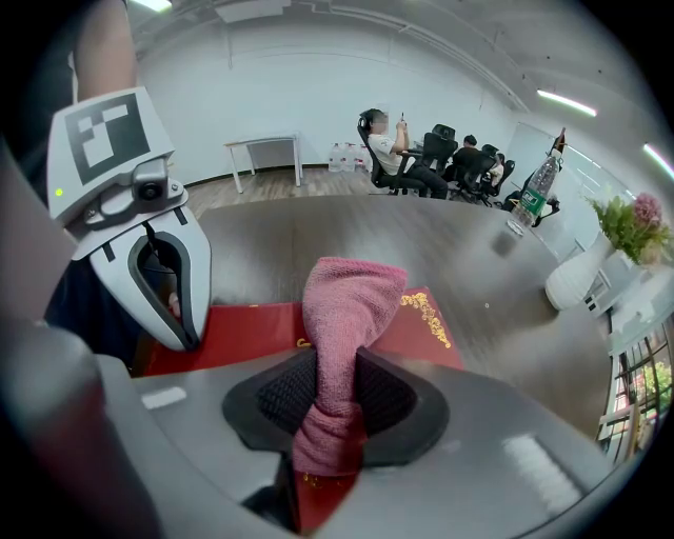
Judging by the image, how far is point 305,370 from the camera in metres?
0.082

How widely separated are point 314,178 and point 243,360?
275.6 cm

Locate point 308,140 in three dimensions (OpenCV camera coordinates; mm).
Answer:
(-506, -2244, 2255)

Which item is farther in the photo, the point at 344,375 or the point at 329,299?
the point at 329,299

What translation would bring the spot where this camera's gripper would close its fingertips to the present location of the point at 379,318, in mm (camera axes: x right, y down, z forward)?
(38, -18, 5)

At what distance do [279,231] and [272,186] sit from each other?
7.617 feet

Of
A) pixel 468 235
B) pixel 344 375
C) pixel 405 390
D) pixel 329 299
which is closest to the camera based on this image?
pixel 405 390

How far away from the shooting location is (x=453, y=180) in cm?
223.7

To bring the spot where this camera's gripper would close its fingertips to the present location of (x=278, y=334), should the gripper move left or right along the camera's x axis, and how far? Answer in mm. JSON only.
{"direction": "left", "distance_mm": 40}

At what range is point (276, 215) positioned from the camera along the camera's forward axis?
30.9cm

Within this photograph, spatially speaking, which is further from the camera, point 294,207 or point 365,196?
point 365,196

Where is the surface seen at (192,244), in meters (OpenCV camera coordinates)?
(-0.116, -0.021, 0.100)

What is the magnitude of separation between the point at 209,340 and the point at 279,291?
101mm

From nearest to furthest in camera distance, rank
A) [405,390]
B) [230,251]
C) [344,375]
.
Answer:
[405,390], [344,375], [230,251]

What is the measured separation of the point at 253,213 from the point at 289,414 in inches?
14.14

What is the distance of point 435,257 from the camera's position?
0.836 feet

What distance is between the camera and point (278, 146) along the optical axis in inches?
86.96

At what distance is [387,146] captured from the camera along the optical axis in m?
1.221

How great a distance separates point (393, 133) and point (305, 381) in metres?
2.103

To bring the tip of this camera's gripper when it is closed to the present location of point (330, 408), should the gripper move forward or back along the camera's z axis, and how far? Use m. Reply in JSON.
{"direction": "back", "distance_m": 0.024}

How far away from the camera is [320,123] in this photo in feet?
6.793

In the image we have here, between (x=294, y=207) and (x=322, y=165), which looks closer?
(x=294, y=207)

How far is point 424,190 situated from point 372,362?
192.1 cm

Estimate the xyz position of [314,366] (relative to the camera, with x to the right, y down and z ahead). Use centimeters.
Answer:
(-1.5, 6.2, 9.3)

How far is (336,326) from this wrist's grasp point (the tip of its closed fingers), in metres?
0.018

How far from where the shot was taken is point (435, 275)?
227 mm

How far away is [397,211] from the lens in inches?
13.72
